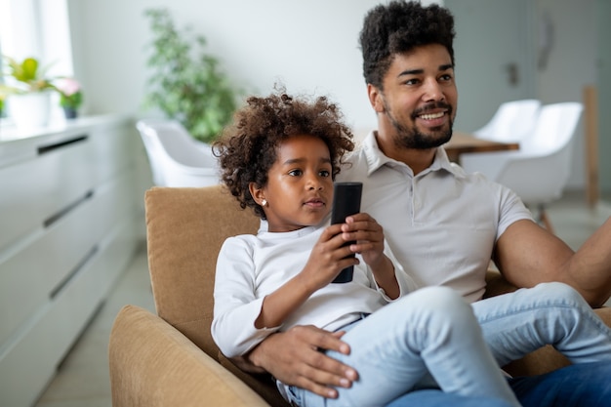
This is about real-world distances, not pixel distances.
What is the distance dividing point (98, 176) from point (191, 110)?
124 cm

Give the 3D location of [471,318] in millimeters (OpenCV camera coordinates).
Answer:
(246, 170, 1137)

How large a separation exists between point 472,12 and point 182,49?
3.39m

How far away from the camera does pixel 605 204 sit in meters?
6.60

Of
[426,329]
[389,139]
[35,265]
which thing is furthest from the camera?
[35,265]

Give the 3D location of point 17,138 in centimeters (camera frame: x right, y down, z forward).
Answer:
(-98, -22, 262)

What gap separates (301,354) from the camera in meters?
1.31

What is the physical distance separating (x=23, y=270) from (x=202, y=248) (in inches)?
44.3

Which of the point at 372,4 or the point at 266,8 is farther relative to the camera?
the point at 266,8

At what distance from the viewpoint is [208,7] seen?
18.1 feet

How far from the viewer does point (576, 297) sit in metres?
1.33

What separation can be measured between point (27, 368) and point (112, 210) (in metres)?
2.17

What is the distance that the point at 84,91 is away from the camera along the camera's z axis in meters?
5.42

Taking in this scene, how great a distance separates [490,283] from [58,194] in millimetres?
2017

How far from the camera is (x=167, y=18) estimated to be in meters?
5.45

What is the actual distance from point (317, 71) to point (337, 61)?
16cm

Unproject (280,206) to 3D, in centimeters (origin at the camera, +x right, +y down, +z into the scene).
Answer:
(-5, 1, 157)

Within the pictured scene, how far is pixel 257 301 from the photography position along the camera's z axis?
1406 mm

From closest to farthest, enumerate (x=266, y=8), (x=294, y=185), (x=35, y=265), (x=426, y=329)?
(x=426, y=329)
(x=294, y=185)
(x=35, y=265)
(x=266, y=8)

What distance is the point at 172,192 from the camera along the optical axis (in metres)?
1.76

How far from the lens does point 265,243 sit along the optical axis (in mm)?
1596

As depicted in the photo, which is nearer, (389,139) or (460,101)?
(389,139)
